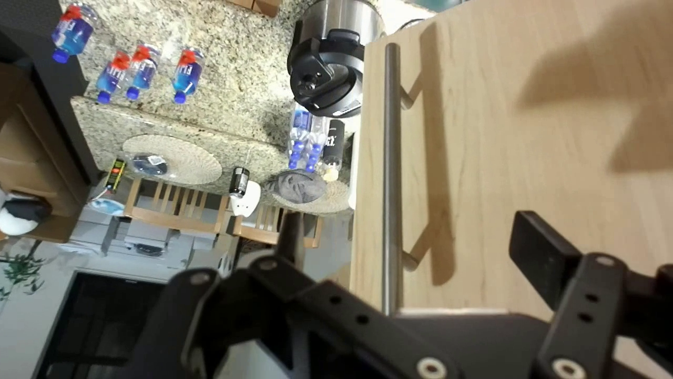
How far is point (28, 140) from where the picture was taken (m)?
2.751 metres
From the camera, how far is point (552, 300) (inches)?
5.2 inches
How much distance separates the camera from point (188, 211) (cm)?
209.2 centimetres
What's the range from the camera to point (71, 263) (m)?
4.350 metres
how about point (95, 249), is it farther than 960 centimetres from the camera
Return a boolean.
false
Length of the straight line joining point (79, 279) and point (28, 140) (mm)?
2299 millimetres
